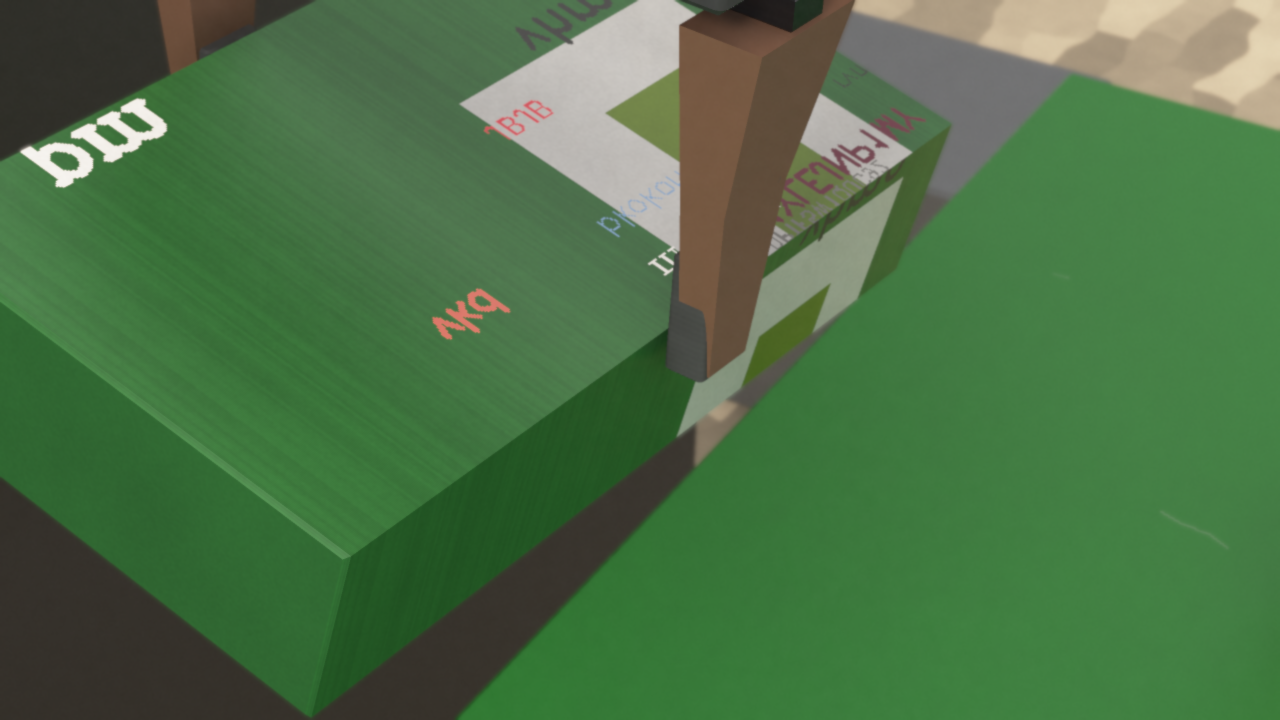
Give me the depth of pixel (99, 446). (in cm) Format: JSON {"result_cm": 44.6}
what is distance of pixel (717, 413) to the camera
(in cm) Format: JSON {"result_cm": 254.9}
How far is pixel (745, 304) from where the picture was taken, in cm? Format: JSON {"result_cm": 47.6}
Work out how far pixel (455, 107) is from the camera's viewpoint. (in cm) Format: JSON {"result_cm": 50.7}
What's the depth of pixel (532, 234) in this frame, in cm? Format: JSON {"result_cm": 48.6}
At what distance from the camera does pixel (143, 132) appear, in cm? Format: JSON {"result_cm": 48.2}
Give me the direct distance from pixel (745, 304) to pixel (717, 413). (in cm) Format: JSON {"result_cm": 207.4}
